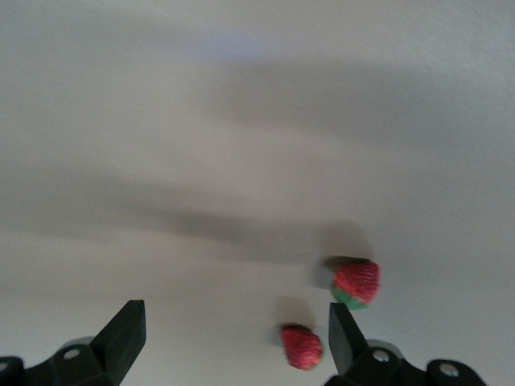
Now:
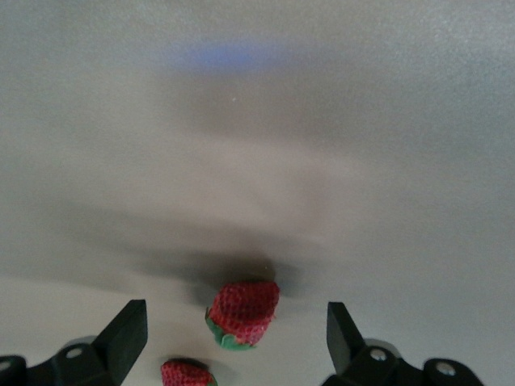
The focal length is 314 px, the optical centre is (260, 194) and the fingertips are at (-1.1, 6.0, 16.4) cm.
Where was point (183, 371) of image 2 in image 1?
[301, 333]
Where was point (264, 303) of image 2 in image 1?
[374, 276]
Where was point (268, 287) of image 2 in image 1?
[374, 265]
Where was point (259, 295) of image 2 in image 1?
[370, 271]
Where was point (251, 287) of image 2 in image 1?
[363, 266]
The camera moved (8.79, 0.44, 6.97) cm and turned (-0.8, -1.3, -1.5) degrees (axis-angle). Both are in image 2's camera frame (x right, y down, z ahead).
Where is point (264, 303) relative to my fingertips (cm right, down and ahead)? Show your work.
In image 1: (374, 276)
Lens distortion: small
Without the rotation = (374, 276) rotated by (0.8, 1.3, 1.5) degrees = (380, 275)
Parallax in x = 380 - 264 = 116 px
Pixels from centre = 380 - 260 = 120 px
Depth = (focal length × move right - pixels from centre × move ahead) / parallax = (314 × 8.79 - 120 × 6.97) / 116 = (2760.06 - 836.4) / 116 = 1923.66 / 116 = 16.6 cm
Right of the camera = (x - centre x) × depth / focal length = (264 - 260) × 16.6 / 314 = 0.2 cm
Down from the camera = (y - centre y) × depth / focal length = (303 - 194) × 16.6 / 314 = 5.8 cm
Offset = (right, down, depth) - fingertips = (0.2, 5.8, 16.6) - (-1.1, 6.0, 16.4) = (1.3, -0.2, 0.2) cm
Is that point where the fingertips would close? yes
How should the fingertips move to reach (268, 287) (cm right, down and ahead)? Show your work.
In image 1: (374, 265)
Lens distortion: small
Without the rotation = (374, 265) rotated by (0.8, 1.3, 1.5) degrees = (380, 264)
Parallax in x = 380 - 268 = 112 px
Pixels from centre = 380 - 260 = 120 px
Depth = (focal length × move right - pixels from centre × move ahead) / parallax = (314 × 8.79 - 120 × 6.97) / 112 = (2760.06 - 836.4) / 112 = 1923.66 / 112 = 17.2 cm
Right of the camera = (x - centre x) × depth / focal length = (268 - 260) × 17.2 / 314 = 0.4 cm
Down from the camera = (y - centre y) × depth / focal length = (287 - 194) × 17.2 / 314 = 5.1 cm
Offset = (right, down, depth) - fingertips = (0.4, 5.1, 17.2) - (-1.1, 6.0, 16.4) = (1.5, -0.9, 0.8) cm
Is that point where the fingertips would close? maybe
